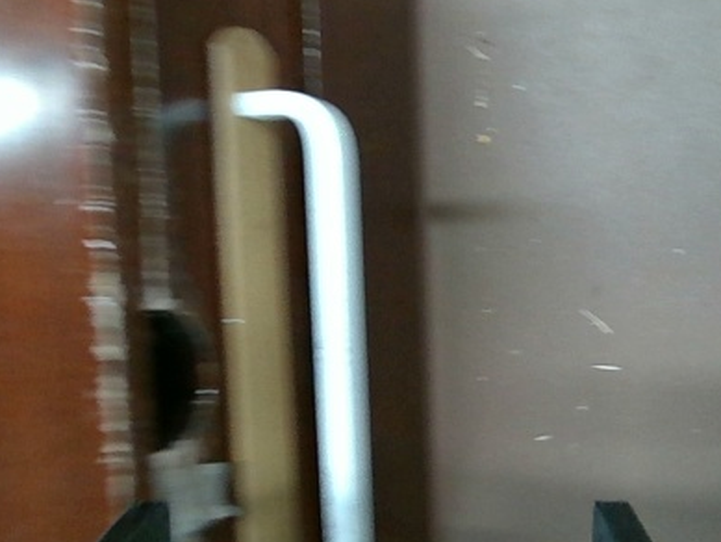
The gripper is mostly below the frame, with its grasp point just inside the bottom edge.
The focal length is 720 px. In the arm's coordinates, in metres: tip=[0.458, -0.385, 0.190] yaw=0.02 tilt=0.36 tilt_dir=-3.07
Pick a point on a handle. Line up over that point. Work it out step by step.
Handle: pixel (340, 359)
Spot straight below the gripper: (550, 339)
Error right in the image ≈ -0.030 m
Error up in the image ≈ 0.027 m (as if seen from straight overhead; perspective puts the point's pixel below the landing spot)
Image right, in the arm's axes = (cos(yaw), sin(yaw)) = (cos(0.02), sin(0.02)) = (1.000, 0.020)
Image up, in the arm's axes = (-sin(yaw), cos(yaw)) = (-0.020, 1.000)
Move = error right × image right + error up × image up = -0.030 × (1.000, 0.020) + 0.027 × (-0.020, 1.000) = (-0.031, 0.026) m
Goal = tip + move = (0.458, -0.385) + (-0.031, 0.026) = (0.427, -0.359) m
Length of the move = √((-0.031)² + 0.026²) = 0.040 m
Lined up already (within 0.02 m)? 0.040 ≥ 0.02, so no
